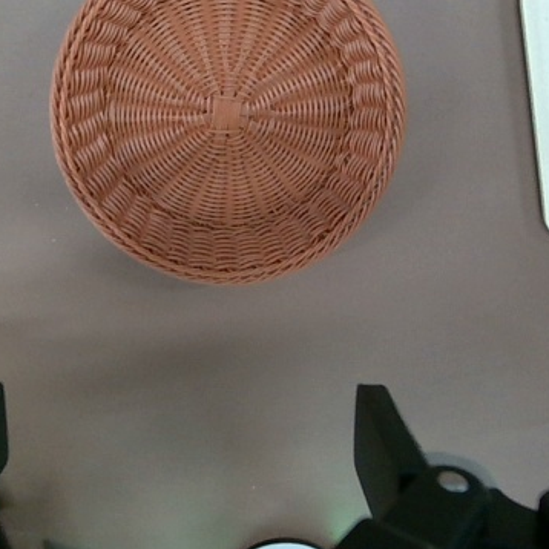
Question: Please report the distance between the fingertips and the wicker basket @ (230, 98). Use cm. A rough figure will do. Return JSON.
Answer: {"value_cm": 39}

